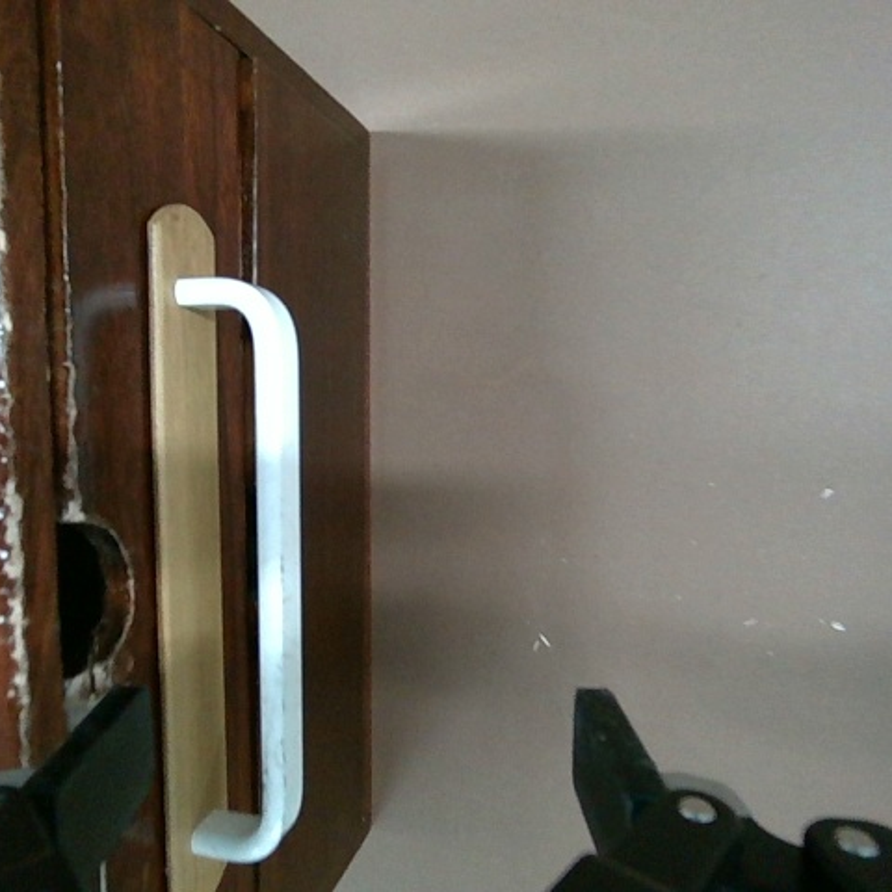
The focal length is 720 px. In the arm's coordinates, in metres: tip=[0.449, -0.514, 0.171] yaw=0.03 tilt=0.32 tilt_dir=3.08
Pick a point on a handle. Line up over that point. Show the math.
Handle: pixel (272, 577)
Where the gripper would land: (506, 564)
Gap right in the picture ≈ -0.033 m
Gap up in the picture ≈ 0.028 m
Picture right, in the arm's axes = (cos(yaw), sin(yaw)) = (cos(0.03), sin(0.03)) = (1.000, 0.030)
Picture up, in the arm's axes = (-sin(yaw), cos(yaw)) = (-0.030, 1.000)
Move = gap right * picture right + gap up * picture up = -0.033 * (1.000, 0.030) + 0.028 * (-0.030, 1.000) = (-0.034, 0.027) m
Target = tip + move = (0.449, -0.514) + (-0.034, 0.027) = (0.415, -0.487) m
Distance to move = sqrt((-0.034)^2 + 0.027^2) = 0.043 m
Lined up before moving (within 0.02 m)? 0.043 >= 0.02, so no
